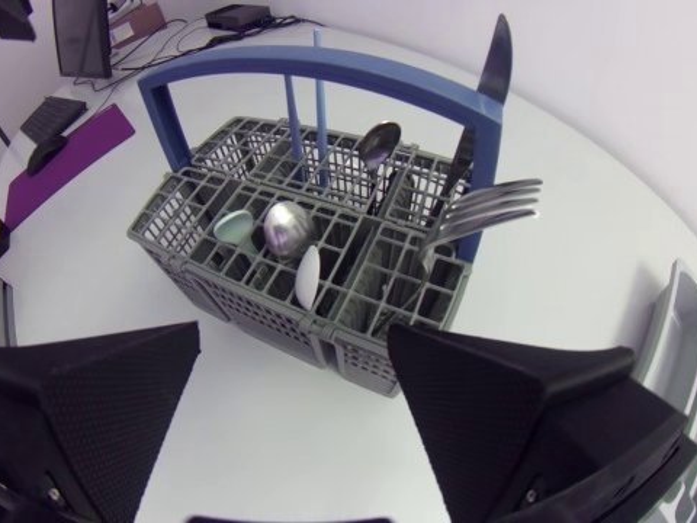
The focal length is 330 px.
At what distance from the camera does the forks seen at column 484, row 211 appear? about 10.3 centimeters
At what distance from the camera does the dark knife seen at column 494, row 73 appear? about 11.2 centimeters
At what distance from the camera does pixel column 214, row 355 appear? about 27.1 centimeters
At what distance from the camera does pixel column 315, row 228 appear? about 19.9 centimeters
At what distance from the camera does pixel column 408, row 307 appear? about 17.0 centimeters
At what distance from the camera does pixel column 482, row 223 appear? about 10.1 centimeters
